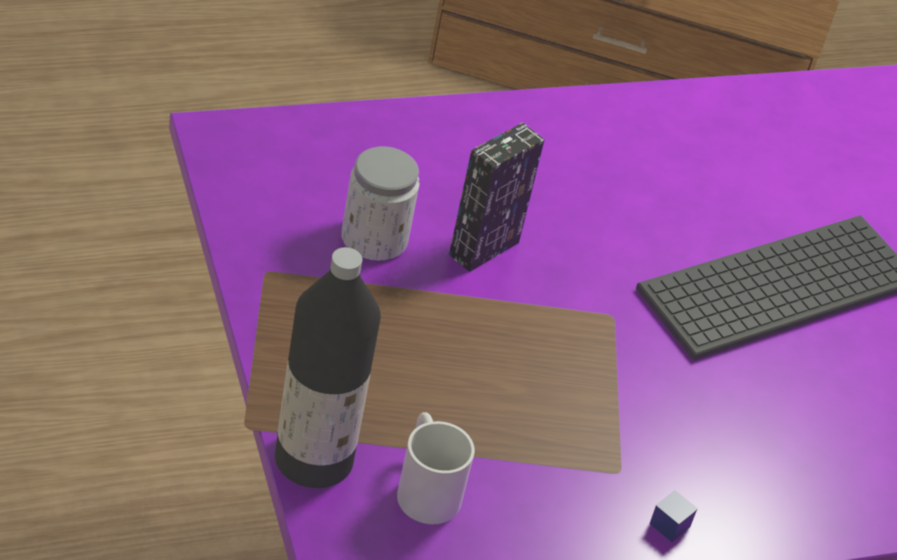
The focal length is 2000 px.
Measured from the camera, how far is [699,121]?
107.75 inches

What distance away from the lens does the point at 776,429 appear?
7.711 ft

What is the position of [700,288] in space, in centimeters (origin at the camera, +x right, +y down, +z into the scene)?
(31.2, 1.1, 247.6)

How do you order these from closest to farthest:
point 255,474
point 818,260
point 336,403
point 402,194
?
point 336,403, point 402,194, point 818,260, point 255,474

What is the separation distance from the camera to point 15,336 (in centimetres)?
351.3

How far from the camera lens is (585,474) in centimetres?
225.6

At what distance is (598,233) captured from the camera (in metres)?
2.544

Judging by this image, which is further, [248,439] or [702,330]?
[248,439]

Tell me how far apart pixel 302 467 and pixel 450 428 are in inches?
6.50

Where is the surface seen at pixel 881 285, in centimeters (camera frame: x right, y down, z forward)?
(54.8, 0.7, 253.3)

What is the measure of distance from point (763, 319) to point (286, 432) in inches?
25.60

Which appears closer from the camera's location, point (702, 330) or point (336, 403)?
point (336, 403)

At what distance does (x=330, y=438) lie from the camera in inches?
83.66

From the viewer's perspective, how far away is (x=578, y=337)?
2408 millimetres

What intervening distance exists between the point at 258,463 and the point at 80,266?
1.806 feet

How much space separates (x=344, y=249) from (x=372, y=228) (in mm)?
401

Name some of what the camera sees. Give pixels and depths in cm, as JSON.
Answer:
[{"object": "mug", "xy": [434, 471], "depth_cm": 211.1}, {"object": "keyboard", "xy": [773, 287], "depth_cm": 249.8}]

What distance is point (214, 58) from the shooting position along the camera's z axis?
13.566 ft
